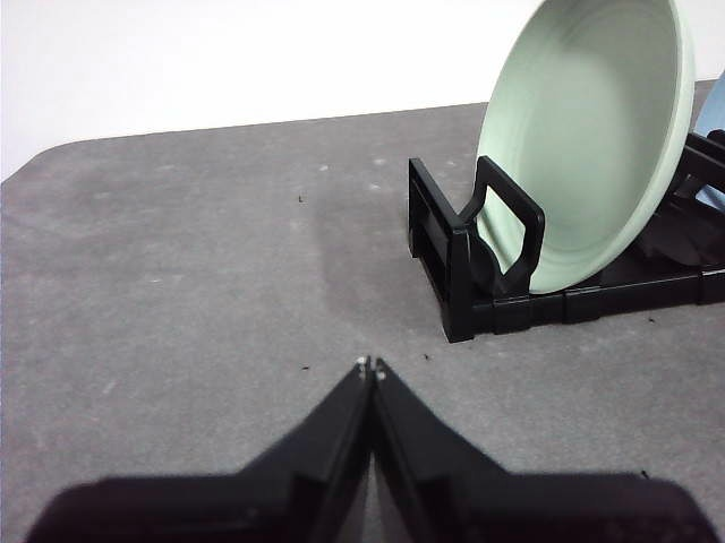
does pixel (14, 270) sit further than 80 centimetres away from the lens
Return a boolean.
False

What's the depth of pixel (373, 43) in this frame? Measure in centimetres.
Looks like 70.3 centimetres.

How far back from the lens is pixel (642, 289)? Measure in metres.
That's 0.327 metres.

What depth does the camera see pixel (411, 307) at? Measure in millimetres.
I'd estimate 353 millimetres.

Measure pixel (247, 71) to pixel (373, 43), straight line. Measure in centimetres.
Estimated: 17.5 centimetres.

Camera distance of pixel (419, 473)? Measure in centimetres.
Around 7.7 centimetres.

